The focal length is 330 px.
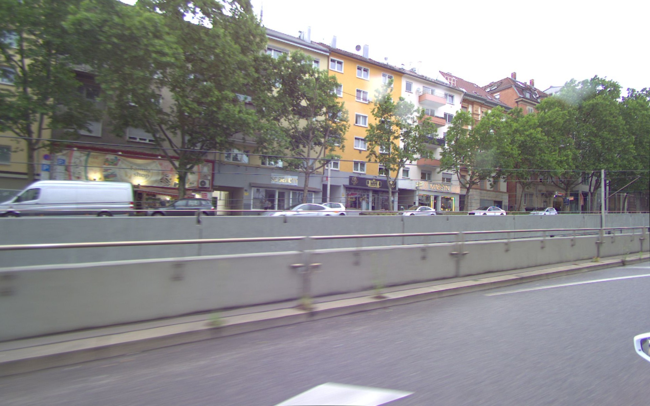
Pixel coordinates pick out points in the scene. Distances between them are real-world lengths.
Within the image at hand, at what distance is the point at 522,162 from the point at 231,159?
34.8 m

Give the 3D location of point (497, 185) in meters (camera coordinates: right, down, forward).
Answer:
(26.93, -2.96, 52.71)

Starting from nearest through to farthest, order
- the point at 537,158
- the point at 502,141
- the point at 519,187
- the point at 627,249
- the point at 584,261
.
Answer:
1. the point at 584,261
2. the point at 627,249
3. the point at 502,141
4. the point at 537,158
5. the point at 519,187

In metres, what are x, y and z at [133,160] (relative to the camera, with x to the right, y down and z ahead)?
(-16.85, -3.75, 28.91)

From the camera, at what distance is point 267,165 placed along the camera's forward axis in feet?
114

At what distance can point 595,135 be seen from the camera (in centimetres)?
4506

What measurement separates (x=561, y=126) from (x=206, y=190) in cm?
4753

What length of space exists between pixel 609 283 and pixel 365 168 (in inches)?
1353

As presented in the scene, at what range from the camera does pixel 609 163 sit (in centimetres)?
4798

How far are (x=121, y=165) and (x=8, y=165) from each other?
284 inches

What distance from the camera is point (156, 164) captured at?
29.7 m

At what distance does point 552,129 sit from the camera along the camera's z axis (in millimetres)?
44393

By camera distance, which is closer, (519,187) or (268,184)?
(268,184)

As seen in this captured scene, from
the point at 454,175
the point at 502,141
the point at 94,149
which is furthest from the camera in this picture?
the point at 454,175

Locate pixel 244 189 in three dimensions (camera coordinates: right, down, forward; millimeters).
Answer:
(-8342, -1571, 33612)

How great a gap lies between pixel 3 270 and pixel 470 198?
49.7m

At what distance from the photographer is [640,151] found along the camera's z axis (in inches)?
2121

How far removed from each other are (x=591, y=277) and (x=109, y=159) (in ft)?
106

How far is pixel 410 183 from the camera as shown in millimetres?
43871

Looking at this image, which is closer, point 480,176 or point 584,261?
point 584,261

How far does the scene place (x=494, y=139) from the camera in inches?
1489

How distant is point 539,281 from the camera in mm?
6892

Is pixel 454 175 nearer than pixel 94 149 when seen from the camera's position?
No
